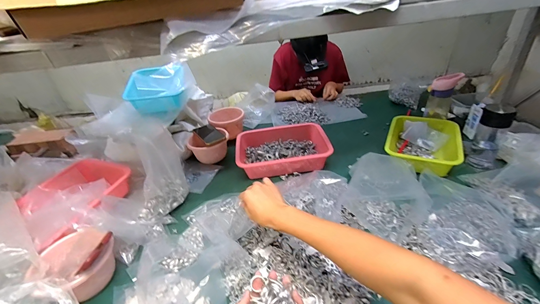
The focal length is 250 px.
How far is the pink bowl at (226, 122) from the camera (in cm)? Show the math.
Opposite edges: (207, 118), (243, 118)
Physical size ≈ 15.6 cm
Apparent size = 243 - 207 = 36 px
Distance from the camera = focal length × physical size / apparent size = 250 × 15.6 / 36 = 108.3 cm
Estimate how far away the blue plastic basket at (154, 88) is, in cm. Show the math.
Opposite edges: (122, 94), (186, 94)
Physical size ≈ 24.4 cm
Apparent size = 186 - 122 = 64 px
Distance from the camera = focal length × physical size / apparent size = 250 × 24.4 / 64 = 95.3 cm
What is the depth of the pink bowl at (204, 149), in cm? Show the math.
Opposite edges: (186, 146), (227, 146)
Physical size ≈ 14.9 cm
Apparent size = 227 - 186 = 41 px
Distance from the camera = focal length × physical size / apparent size = 250 × 14.9 / 41 = 90.9 cm
